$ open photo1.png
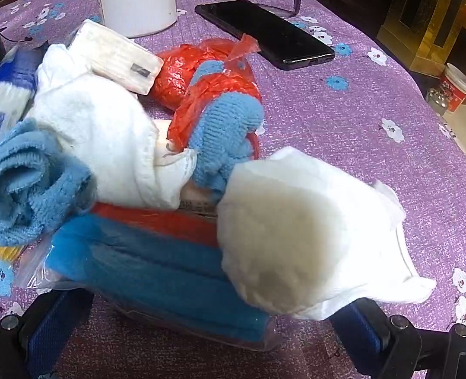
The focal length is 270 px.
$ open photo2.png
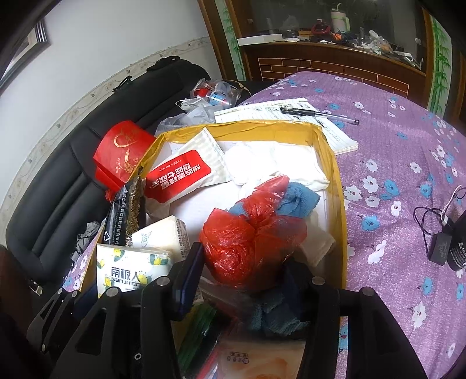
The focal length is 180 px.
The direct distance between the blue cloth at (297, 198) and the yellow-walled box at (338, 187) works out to 42mm.
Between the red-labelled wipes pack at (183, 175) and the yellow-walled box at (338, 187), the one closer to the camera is the yellow-walled box.
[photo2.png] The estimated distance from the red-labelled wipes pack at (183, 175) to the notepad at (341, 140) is 220mm.
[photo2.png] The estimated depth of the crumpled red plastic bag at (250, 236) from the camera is 104mm.
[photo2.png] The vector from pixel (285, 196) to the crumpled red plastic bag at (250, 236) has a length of 39mm.
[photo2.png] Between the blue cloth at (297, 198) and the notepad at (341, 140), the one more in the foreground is the blue cloth.
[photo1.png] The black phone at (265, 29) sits 235mm from the camera.
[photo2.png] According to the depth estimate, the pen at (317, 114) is 266mm from the camera.
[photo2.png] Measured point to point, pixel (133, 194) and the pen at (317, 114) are 302mm apart.
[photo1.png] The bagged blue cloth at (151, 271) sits 80mm from the camera.
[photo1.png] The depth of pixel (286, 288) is 70mm.
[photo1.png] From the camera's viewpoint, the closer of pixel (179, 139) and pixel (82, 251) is pixel (82, 251).
